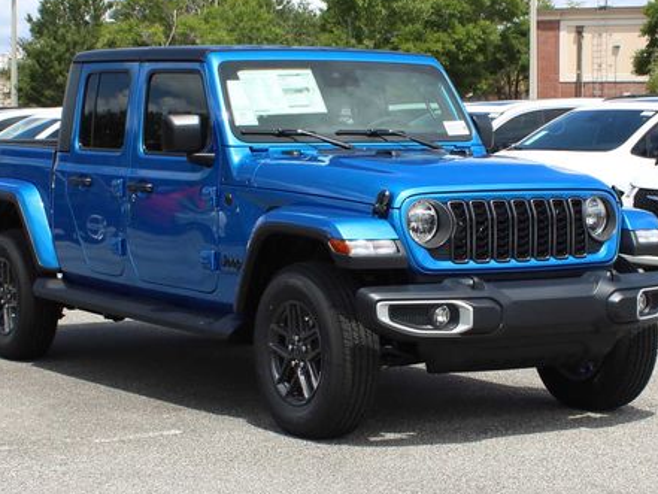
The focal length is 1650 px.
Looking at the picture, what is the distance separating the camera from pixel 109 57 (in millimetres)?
9652

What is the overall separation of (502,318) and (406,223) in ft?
1.98

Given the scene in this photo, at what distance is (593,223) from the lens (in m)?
7.95

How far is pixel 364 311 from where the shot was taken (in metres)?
7.20

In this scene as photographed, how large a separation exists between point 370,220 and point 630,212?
1614 millimetres

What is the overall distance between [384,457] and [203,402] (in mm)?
1738

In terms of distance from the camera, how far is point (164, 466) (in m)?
7.14

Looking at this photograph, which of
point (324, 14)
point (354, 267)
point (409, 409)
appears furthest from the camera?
point (324, 14)

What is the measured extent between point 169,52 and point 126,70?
45 cm

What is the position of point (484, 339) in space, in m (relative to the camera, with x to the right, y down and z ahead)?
(0.69, 0.41, 7.35)

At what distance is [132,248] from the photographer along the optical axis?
9.06 meters

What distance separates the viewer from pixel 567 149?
54.8 feet

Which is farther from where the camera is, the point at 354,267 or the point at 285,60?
the point at 285,60

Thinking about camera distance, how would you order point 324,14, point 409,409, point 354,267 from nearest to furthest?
point 354,267
point 409,409
point 324,14

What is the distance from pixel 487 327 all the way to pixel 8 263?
4034mm

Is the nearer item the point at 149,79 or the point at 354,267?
the point at 354,267

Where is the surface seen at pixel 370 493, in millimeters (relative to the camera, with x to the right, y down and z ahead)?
(167, 984, 6624)

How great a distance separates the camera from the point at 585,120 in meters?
17.2

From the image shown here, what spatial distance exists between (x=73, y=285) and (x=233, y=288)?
74.2 inches

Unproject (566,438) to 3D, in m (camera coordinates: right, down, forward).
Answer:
(1.12, 0.90, 7.82)

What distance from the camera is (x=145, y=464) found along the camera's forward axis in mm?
7168

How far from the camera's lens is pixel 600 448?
24.8ft
